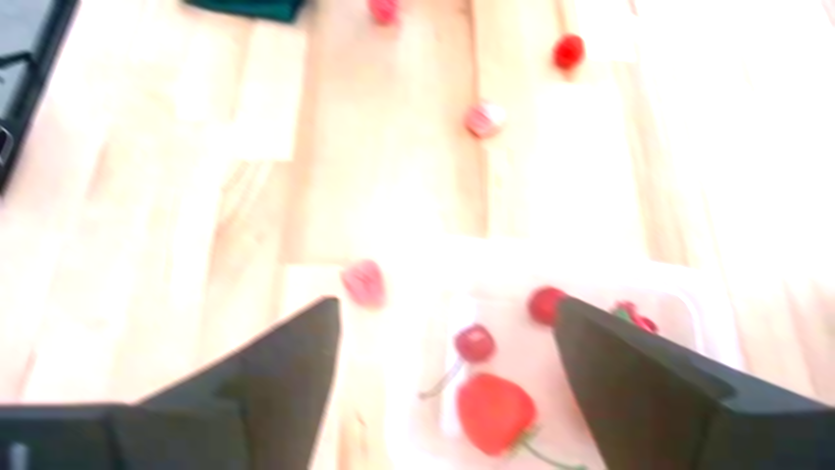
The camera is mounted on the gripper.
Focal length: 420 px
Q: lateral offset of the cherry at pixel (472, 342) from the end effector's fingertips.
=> right 0.024 m
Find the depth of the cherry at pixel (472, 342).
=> 0.251 m
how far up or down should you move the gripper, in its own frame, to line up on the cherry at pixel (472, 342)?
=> down 0.091 m
